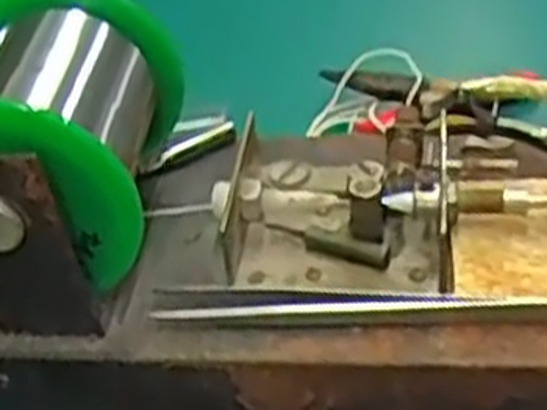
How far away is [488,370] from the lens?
0.302m

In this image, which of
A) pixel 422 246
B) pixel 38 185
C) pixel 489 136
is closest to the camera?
pixel 38 185

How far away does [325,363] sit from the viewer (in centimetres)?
31.0

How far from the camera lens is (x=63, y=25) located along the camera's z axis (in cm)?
35.5

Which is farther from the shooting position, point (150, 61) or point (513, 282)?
point (150, 61)

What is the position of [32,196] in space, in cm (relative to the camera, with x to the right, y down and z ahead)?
(-6.3, -0.2, 29.5)

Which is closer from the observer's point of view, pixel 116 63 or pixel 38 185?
pixel 38 185

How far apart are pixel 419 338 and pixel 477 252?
35 millimetres

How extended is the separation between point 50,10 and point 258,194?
0.087m

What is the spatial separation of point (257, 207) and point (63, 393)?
0.079m

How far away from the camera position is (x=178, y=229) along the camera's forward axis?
1.165ft

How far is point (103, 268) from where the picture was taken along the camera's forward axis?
317 mm

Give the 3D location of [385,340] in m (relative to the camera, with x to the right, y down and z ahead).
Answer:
(0.031, 0.038, 0.311)

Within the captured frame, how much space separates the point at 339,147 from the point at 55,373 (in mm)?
127

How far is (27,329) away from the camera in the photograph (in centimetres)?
32.3

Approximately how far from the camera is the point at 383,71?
52.9 cm

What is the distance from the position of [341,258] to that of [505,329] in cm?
5.5

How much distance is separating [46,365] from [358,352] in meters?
0.090

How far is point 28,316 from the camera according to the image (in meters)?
0.320

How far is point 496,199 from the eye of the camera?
0.335m

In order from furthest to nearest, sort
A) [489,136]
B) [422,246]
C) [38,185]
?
[489,136]
[422,246]
[38,185]

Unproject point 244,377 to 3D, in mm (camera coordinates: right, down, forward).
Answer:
(-8, 49, 316)

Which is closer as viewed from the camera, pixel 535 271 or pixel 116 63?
pixel 535 271
